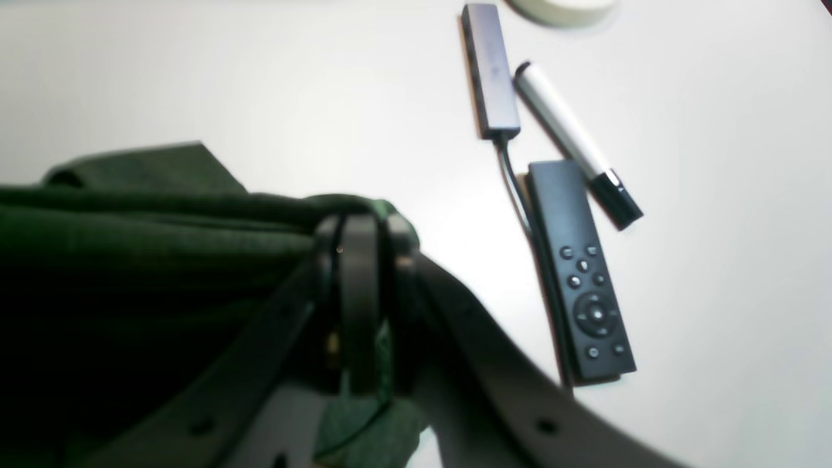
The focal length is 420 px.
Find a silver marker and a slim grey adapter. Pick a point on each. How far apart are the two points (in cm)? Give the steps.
Silver marker: pixel (573, 143), depth ≈ 31.2 cm
Slim grey adapter: pixel (490, 69), depth ≈ 32.2 cm
Difference across the image ≈ 8.4 cm
Depth difference = 32.2 - 31.2 = 1.0 cm
Distance = sqrt(difference across the image^2 + depth difference^2) = sqrt(8.4^2 + 1.0^2) = 8.5 cm
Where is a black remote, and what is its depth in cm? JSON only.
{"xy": [580, 270], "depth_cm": 28.4}
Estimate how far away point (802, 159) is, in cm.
35.3
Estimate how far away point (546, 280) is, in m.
0.289
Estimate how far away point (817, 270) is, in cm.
32.5
